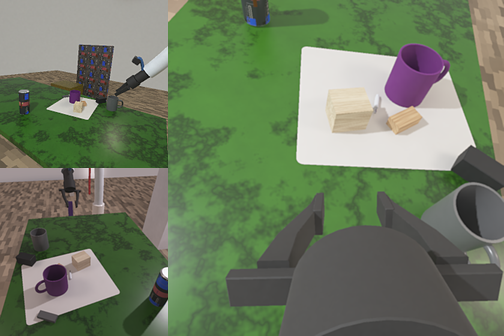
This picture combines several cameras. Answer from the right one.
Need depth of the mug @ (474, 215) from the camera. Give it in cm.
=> About 34.5 cm.
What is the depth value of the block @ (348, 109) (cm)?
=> About 38.0 cm.
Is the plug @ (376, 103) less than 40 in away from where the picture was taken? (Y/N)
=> Y.
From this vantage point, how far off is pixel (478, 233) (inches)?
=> About 13.2 in.
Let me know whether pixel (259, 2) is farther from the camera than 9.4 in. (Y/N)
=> Y.
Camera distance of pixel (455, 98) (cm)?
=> About 50.4 cm.
